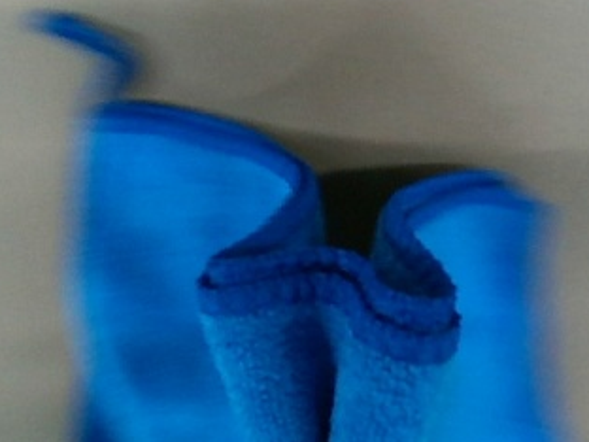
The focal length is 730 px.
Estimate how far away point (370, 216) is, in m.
0.20
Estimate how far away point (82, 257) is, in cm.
19.9
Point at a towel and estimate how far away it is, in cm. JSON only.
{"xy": [269, 367], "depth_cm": 13.1}
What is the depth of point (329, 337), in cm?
13.3
